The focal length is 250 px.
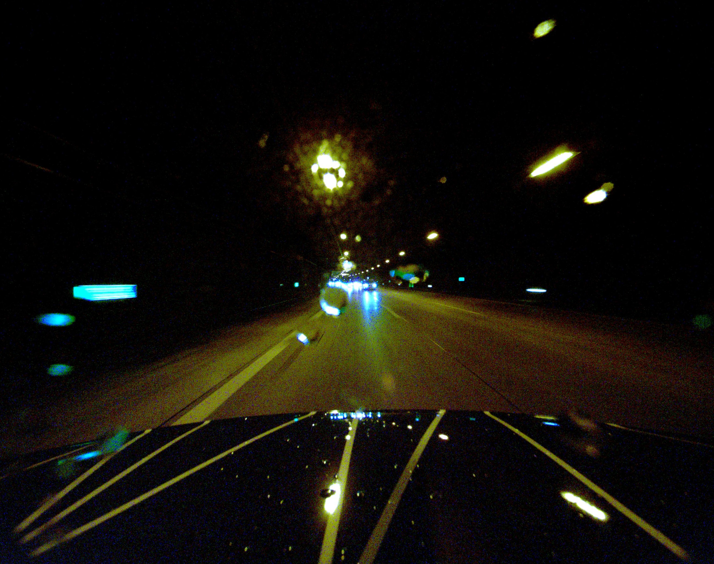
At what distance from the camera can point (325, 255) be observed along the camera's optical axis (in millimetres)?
33633

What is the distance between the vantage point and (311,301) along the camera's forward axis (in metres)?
22.1

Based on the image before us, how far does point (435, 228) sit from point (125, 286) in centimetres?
1494

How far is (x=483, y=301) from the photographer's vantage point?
16863 mm

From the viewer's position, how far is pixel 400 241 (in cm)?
2169

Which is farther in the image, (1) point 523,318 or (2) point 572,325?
(1) point 523,318

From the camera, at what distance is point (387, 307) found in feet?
51.2

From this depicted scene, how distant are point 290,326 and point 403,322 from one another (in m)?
4.48

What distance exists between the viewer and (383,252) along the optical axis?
29494 mm

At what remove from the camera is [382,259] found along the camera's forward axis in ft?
132

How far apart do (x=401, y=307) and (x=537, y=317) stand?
268 inches

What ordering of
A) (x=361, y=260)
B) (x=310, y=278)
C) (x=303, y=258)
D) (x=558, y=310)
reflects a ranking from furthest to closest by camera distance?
1. (x=361, y=260)
2. (x=310, y=278)
3. (x=303, y=258)
4. (x=558, y=310)

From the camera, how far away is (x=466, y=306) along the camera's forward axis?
14.4 metres

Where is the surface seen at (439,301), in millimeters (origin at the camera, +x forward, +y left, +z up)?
(18116, -5876, -1207)

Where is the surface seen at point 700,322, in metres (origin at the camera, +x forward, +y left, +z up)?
(7.30, -9.95, -1.10)

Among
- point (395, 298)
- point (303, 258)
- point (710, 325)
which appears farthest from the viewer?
point (303, 258)

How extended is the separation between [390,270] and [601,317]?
54928 mm

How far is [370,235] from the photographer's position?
18.7 metres

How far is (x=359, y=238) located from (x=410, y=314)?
9.64 m

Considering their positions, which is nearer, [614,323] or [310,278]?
[614,323]

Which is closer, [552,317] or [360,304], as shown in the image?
[552,317]

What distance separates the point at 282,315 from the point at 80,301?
8.71 metres

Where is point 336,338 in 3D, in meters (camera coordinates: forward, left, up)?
(7.59, 0.67, -1.61)
